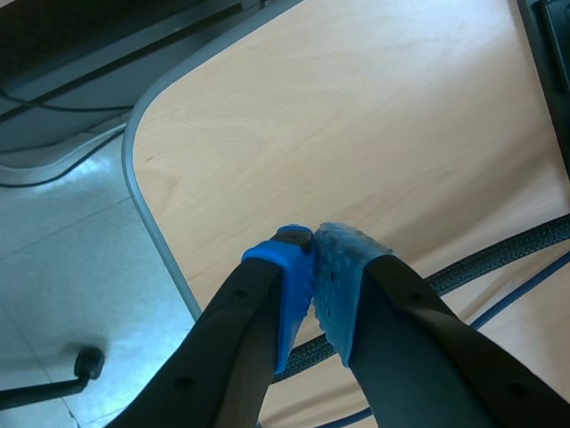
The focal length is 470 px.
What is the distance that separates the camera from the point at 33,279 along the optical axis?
39.12 inches

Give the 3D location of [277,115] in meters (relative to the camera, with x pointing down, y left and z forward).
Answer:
(-0.056, 0.004, 0.267)

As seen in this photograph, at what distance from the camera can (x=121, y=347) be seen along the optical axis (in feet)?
3.383

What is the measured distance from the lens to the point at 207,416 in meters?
0.060

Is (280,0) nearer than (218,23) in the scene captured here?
Yes

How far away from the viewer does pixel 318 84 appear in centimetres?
26.4

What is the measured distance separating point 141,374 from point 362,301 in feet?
3.489

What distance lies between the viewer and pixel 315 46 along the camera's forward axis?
0.260 meters

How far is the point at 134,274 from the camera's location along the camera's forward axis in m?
1.001

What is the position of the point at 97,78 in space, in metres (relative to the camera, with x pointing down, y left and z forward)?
(-0.146, 0.203, 0.501)

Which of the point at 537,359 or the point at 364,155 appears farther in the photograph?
the point at 537,359

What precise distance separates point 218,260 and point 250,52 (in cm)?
12.1

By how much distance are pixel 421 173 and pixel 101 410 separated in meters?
1.050

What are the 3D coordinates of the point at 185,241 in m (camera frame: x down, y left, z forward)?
(0.016, 0.060, 0.279)

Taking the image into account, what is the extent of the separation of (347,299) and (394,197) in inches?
7.21

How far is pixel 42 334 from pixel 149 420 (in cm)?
112.1

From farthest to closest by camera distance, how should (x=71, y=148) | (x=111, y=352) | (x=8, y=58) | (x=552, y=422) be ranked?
1. (x=111, y=352)
2. (x=71, y=148)
3. (x=8, y=58)
4. (x=552, y=422)

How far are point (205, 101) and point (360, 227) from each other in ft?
0.383

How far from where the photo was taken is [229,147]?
0.882ft

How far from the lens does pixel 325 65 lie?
0.262 m

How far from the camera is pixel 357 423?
1.024ft

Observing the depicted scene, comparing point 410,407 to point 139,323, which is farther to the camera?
point 139,323

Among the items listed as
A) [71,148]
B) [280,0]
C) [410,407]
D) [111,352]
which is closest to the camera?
[410,407]
